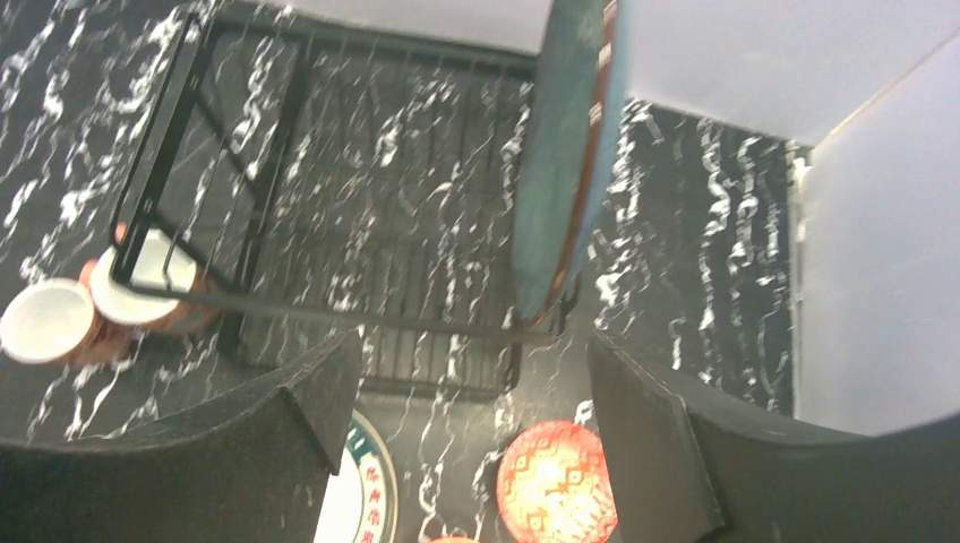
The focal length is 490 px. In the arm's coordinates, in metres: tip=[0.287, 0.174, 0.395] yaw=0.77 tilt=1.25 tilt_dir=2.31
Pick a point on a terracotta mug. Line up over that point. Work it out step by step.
Terracotta mug: at (54, 328)
Where the gripper would land: (435, 430)
Gap right in the picture ≈ -0.323 m
Gap up in the picture ≈ 0.074 m
Picture right, in the arm's axes = (cos(yaw), sin(yaw)) = (cos(0.77), sin(0.77)) = (0.718, 0.696)
Picture up, in the arm's axes = (-sin(yaw), cos(yaw)) = (-0.696, 0.718)
Move = gap right · picture right + gap up · picture up = -0.323 · (0.718, 0.696) + 0.074 · (-0.696, 0.718) = (-0.283, -0.172) m
New position = tip + move = (0.287, 0.174) + (-0.283, -0.172) = (0.004, 0.002) m
Distance to move = √((-0.283)² + (-0.172)²) = 0.331 m
Already lined up (within 0.02 m)? 0.331 ≥ 0.02, so no
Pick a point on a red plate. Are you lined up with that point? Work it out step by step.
Red plate: at (555, 497)
Where the gripper would land: (435, 430)
Gap right in the picture ≈ 0.120 m
Gap up in the picture ≈ -0.066 m
Picture right, in the arm's axes = (cos(yaw), sin(yaw)) = (cos(0.77), sin(0.77)) = (0.718, 0.696)
Picture up, in the arm's axes = (-sin(yaw), cos(yaw)) = (-0.696, 0.718)
Move = gap right · picture right + gap up · picture up = 0.120 · (0.718, 0.696) + (-0.066) · (-0.696, 0.718) = (0.132, 0.036) m
New position = tip + move = (0.287, 0.174) + (0.132, 0.036) = (0.419, 0.210) m
Distance to move = √(0.132² + 0.036²) = 0.137 m
Lined up (within 0.02 m)? 0.137 ≥ 0.02, so no
